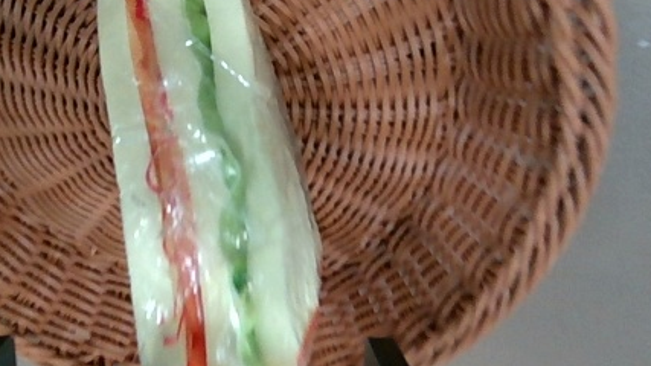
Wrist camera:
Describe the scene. A sandwich in clear plastic wrap lies in a brown woven basket, with red and green fillings showing between white layers. The basket sits on a plain grey surface, seen at the right. Dark gripper tips show at the bottom edge.
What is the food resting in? A brown woven basket
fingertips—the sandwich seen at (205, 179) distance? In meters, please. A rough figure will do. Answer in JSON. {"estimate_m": 0.05}
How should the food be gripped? Gently, without squashing it
